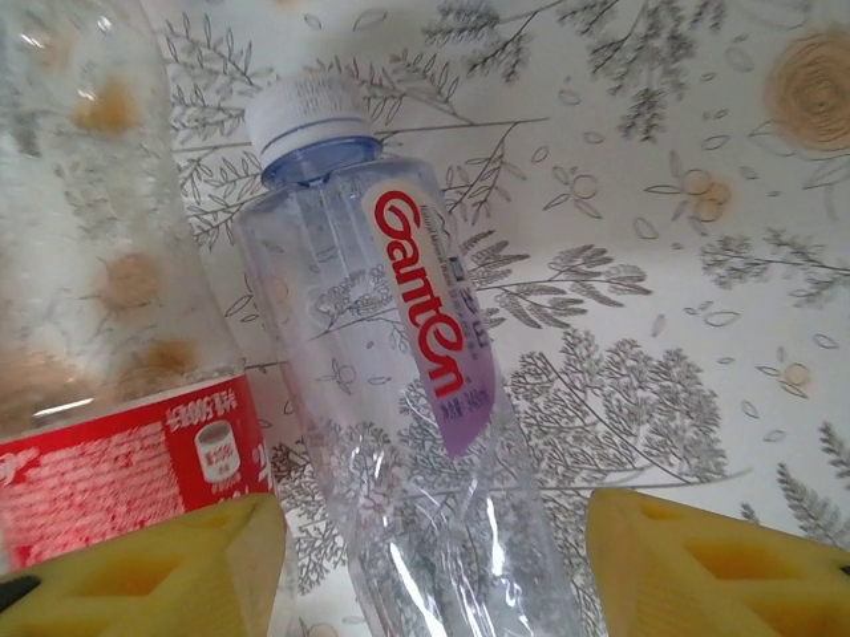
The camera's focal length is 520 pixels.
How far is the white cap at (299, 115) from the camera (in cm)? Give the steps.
True span: about 2.9 cm
Edge pixels: (249, 131), (358, 98)
Apparent span = sqrt((358 - 249)^2 + (131 - 98)^2) = 114 px
Depth = focal length * true span / apparent span = 520 * 2.9 / 114 = 13.2 cm
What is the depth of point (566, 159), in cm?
16.8
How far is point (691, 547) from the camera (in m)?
0.069
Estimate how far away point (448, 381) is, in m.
0.117
